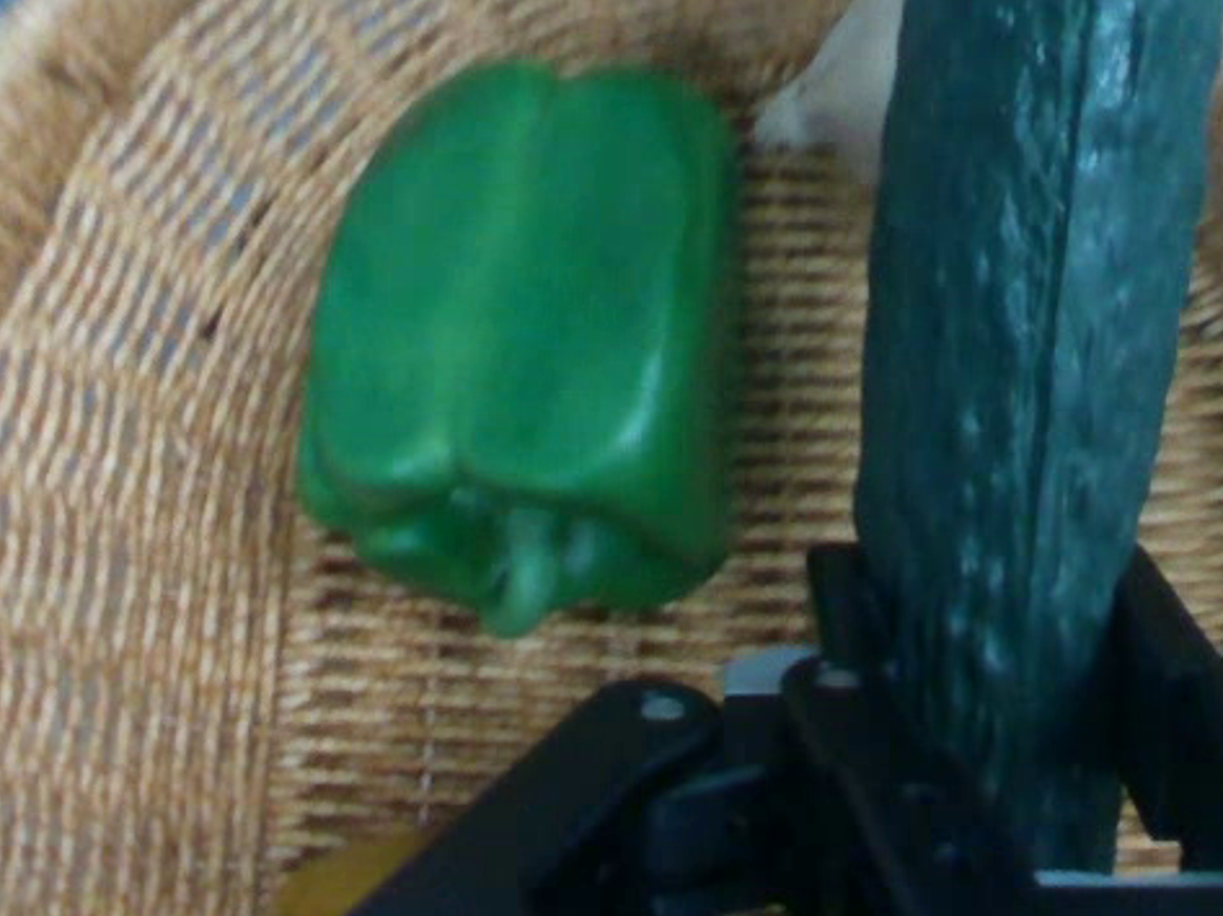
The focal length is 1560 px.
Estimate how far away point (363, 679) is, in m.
0.272
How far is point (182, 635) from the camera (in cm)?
26.8
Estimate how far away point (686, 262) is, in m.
0.226
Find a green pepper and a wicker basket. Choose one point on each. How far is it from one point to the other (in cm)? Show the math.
Green pepper: at (521, 381), depth: about 22.0 cm
Wicker basket: at (164, 697), depth: about 26.3 cm
Gap in the image plane: about 8.4 cm
Depth gap = 26.3 - 22.0 = 4.3 cm
Total distance = sqrt(gap in the image plane^2 + depth gap^2) = sqrt(8.4^2 + 4.3^2) = 9.4 cm
